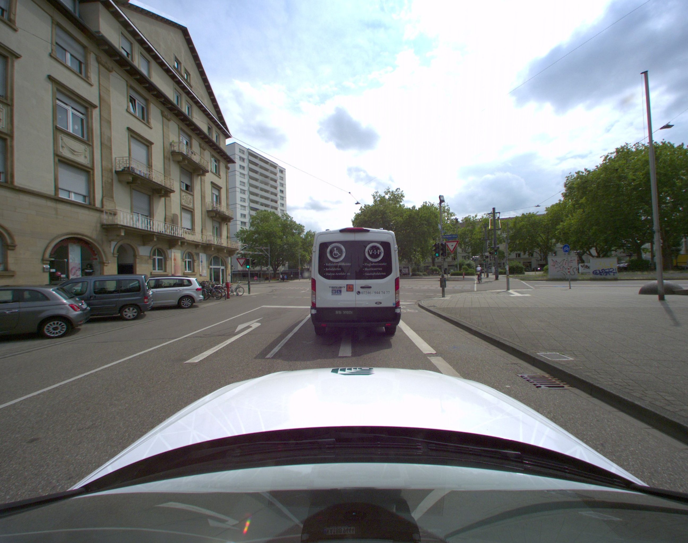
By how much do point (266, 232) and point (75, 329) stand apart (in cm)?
6692

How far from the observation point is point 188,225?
23.6 meters

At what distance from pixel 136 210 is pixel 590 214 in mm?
64025

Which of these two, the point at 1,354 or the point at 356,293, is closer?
the point at 356,293

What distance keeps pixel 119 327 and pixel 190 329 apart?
3138 mm

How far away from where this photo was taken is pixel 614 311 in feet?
23.9

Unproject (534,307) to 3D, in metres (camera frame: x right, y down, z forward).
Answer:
(6.30, 1.24, 8.72)

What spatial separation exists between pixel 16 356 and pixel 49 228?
408 inches

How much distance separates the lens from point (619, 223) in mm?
39971

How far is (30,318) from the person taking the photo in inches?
281

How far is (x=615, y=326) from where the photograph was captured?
559 cm

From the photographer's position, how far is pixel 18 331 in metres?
7.04

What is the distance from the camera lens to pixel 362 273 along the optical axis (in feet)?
17.4

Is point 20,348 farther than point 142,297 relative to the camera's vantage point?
No

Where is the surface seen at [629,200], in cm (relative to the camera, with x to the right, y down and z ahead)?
(4382, -1070, 4020)

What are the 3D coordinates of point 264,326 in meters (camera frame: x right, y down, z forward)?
(-2.46, 1.64, 7.50)

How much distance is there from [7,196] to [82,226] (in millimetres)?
3205

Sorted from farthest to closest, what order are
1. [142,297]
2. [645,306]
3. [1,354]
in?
1. [142,297]
2. [645,306]
3. [1,354]

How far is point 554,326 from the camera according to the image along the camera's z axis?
5.87 meters

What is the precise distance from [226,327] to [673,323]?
10961 millimetres

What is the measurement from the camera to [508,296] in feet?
42.7

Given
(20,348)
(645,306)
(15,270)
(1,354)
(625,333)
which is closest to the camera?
(625,333)

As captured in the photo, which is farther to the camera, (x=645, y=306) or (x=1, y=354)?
(x=645, y=306)
